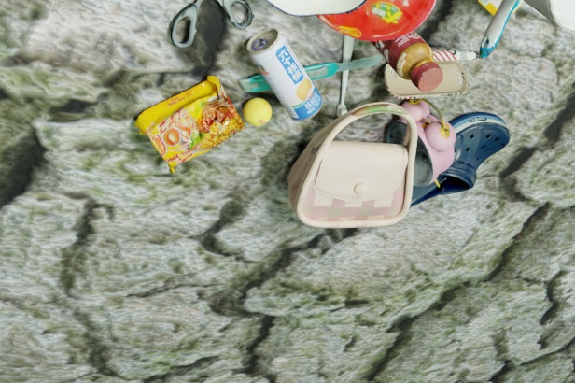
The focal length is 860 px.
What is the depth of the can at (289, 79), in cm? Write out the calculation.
Edges: (258, 32), (310, 117)
True span across the view ~ 13.7 cm
Apparent span = sqrt((310 - 258)**2 + (117 - 32)**2) = 100 px
Depth = focal length * true span / apparent span = 860 * 13.7 / 100 = 117.8 cm
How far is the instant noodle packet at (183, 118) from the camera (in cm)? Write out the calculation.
Edges: (152, 144), (231, 100)
True span across the view ~ 12.4 cm
Apparent span = sqrt((231 - 152)**2 + (144 - 100)**2) = 90 px
Depth = focal length * true span / apparent span = 860 * 12.4 / 90 = 118.5 cm
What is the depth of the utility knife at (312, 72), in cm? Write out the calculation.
Edges: (240, 86), (382, 62)
True span across the view ~ 20.8 cm
Apparent span = sqrt((382 - 240)**2 + (86 - 62)**2) = 144 px
Depth = focal length * true span / apparent span = 860 * 20.8 / 144 = 124.2 cm
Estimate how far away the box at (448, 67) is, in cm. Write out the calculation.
Edges: (384, 66), (476, 58)
True span across the view ~ 14.4 cm
Apparent span = sqrt((476 - 384)**2 + (66 - 58)**2) = 92 px
Depth = focal length * true span / apparent span = 860 * 14.4 / 92 = 134.6 cm
